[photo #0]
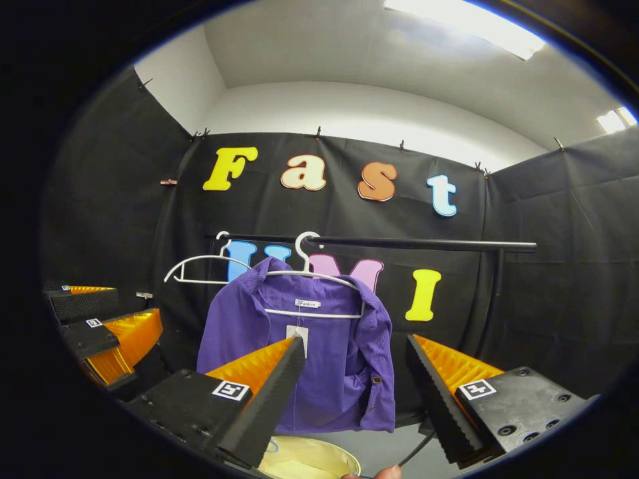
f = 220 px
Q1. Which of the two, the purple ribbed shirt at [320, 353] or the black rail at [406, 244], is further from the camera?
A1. the purple ribbed shirt

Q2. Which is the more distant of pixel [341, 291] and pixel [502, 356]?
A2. pixel [502, 356]

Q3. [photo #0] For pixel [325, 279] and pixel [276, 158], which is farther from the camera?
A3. pixel [276, 158]

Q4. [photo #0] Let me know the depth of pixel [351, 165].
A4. about 109.4 centimetres

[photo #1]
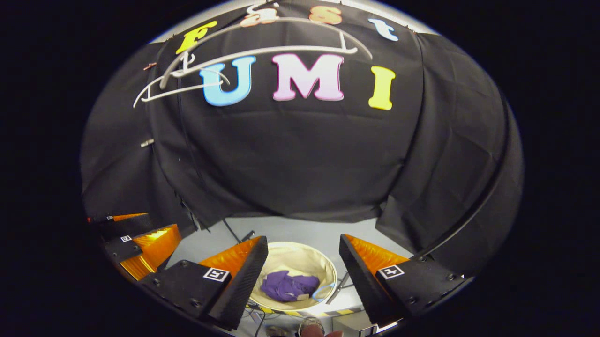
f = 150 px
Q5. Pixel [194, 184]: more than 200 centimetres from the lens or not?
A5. no

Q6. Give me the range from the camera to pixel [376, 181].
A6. about 101.6 centimetres

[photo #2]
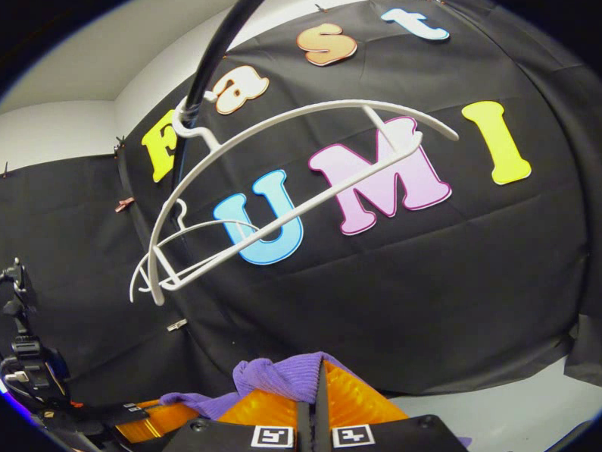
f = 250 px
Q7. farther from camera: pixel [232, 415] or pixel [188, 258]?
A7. pixel [188, 258]

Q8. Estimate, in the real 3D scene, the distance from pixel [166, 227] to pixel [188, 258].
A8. about 20.0 centimetres

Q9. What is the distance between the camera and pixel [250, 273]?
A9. about 85.0 centimetres

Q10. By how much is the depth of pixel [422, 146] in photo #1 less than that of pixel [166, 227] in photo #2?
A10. 21.7 centimetres

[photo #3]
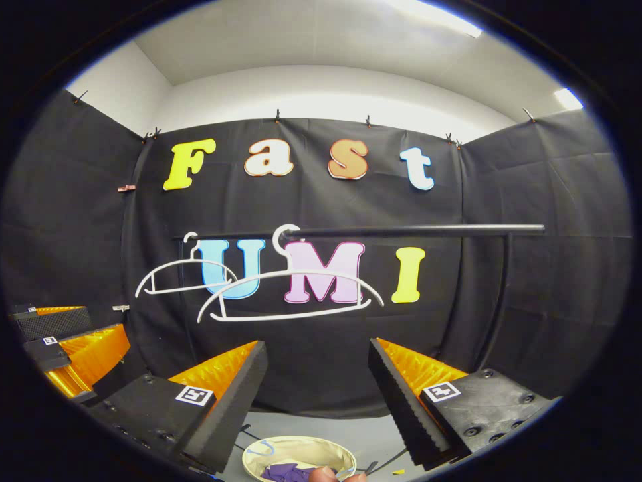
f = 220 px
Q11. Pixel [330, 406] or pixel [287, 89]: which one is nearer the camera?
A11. pixel [330, 406]

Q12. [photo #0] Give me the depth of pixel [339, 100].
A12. about 156.9 centimetres

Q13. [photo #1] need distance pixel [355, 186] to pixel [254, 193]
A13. about 71.9 centimetres

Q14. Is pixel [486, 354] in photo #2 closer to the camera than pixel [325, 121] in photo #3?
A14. yes

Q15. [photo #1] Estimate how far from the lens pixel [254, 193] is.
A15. about 100.2 centimetres

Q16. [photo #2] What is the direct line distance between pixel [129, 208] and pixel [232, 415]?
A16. about 124.5 centimetres

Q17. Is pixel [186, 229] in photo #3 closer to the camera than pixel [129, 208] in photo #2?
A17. yes

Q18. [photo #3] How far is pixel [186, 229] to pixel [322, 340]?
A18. about 86.1 centimetres

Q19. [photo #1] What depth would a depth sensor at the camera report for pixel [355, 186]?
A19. about 103.1 centimetres

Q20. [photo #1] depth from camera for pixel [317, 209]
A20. about 116.3 centimetres

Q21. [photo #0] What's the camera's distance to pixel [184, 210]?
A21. about 99.4 centimetres

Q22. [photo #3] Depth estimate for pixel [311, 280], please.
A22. about 89.4 centimetres

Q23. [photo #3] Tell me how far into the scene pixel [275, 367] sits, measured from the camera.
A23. about 86.7 centimetres

